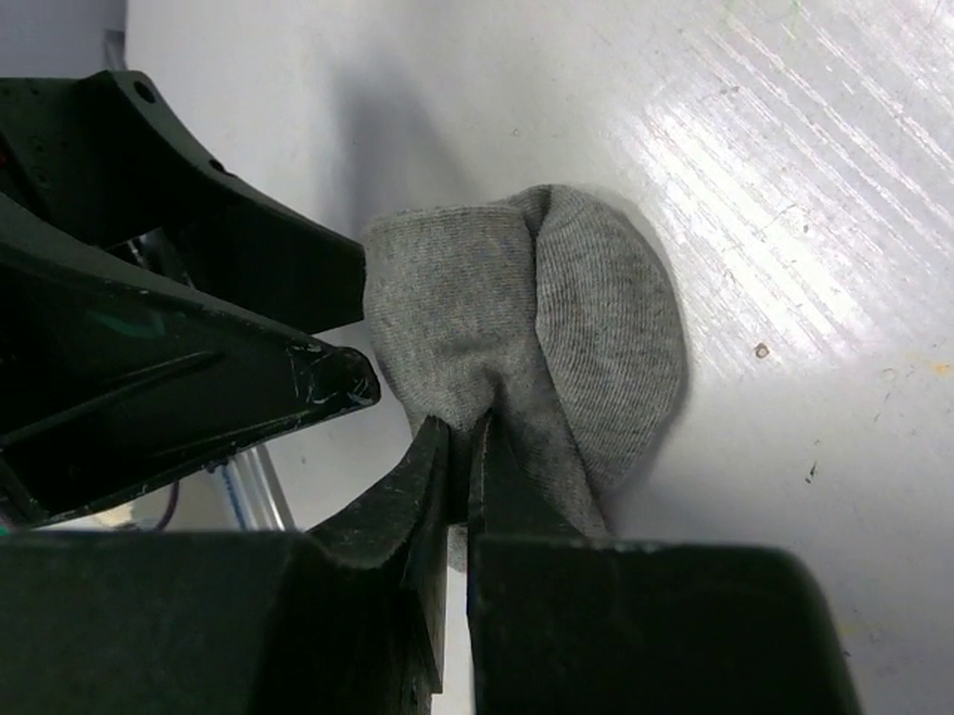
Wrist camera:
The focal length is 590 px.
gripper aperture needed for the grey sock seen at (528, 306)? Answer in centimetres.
7.7

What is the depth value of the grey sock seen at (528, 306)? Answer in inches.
5.1

